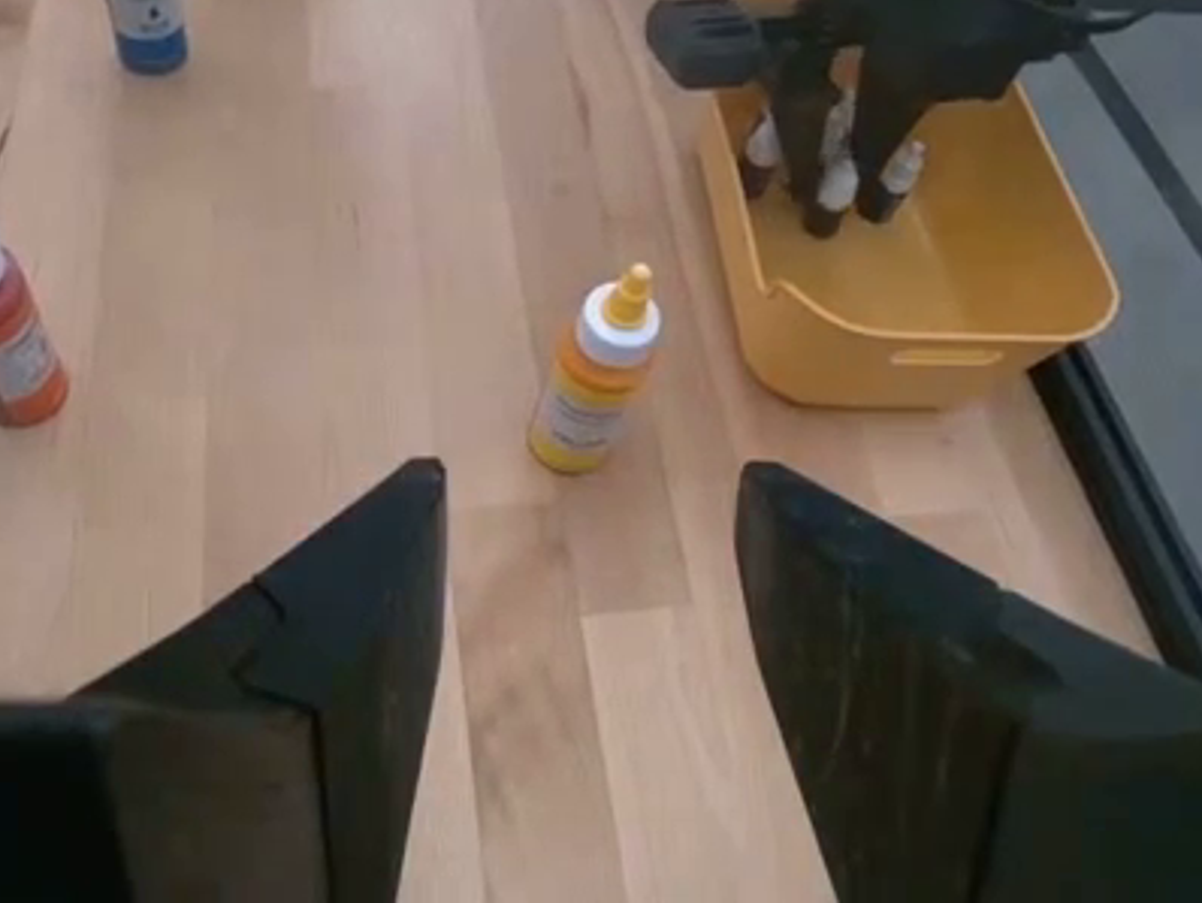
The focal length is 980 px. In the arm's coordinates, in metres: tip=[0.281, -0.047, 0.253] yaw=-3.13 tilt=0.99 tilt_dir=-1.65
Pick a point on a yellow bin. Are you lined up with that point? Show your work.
Yellow bin: pixel (967, 267)
Where the gripper would land, going straight down: (429, 870)
Offset right in the picture ~ 0.250 m
Offset up in the picture ~ 0.263 m
Picture right, in the arm's axes = (cos(yaw), sin(yaw)) = (cos(-3.13), sin(-3.13)) = (-1.000, -0.012)
Picture up, in the arm's axes = (-sin(yaw), cos(yaw)) = (0.012, -1.000)
Move = offset right * picture right + offset up * picture up = 0.250 * (-1.000, -0.012) + 0.263 * (0.012, -1.000) = (-0.247, -0.266) m
New position = tip + move = (0.281, -0.047) + (-0.247, -0.266) = (0.034, -0.313) m
Length of the move = sqrt((-0.247)**2 + (-0.266)**2) = 0.363 m
Lined up (within 0.02 m)? 0.363 >= 0.02, so no
